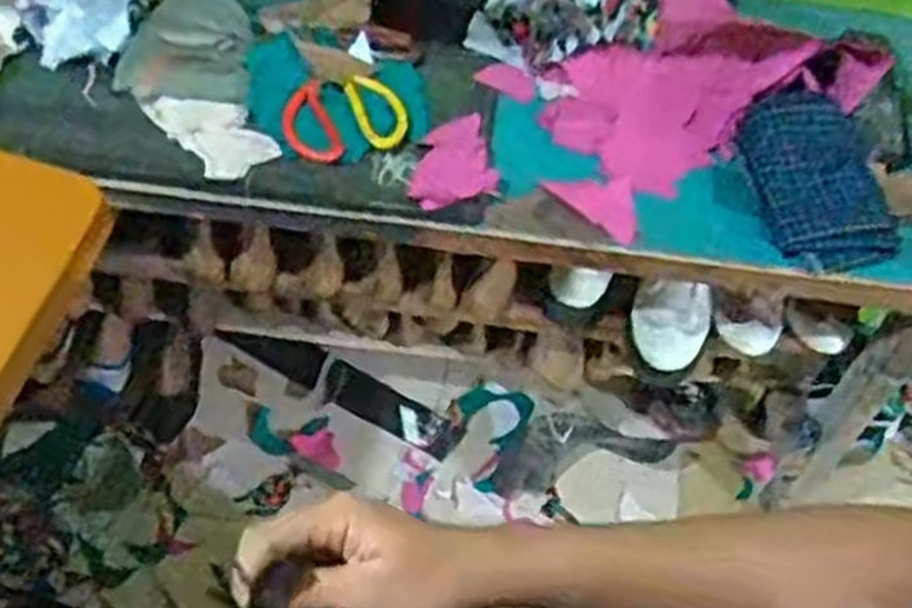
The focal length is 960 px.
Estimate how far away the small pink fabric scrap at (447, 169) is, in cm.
98.5
